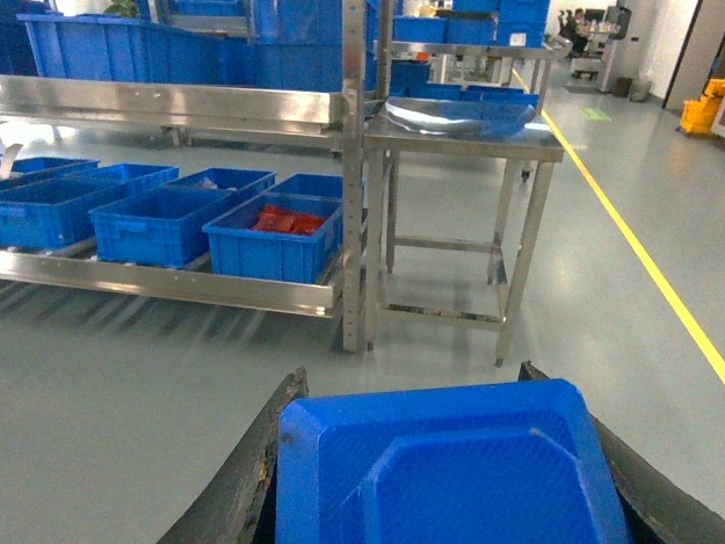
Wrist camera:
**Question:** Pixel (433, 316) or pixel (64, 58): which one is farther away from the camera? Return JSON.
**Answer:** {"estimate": "pixel (433, 316)"}

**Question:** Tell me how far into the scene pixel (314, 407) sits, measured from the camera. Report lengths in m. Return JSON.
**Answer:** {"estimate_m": 0.07}

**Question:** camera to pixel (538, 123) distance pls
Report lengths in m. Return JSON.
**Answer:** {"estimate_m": 1.50}

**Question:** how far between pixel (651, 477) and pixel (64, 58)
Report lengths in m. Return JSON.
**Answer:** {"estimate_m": 1.56}

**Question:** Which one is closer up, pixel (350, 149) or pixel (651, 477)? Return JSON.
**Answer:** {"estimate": "pixel (651, 477)"}

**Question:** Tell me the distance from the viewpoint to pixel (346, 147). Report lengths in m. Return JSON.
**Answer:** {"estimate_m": 1.30}

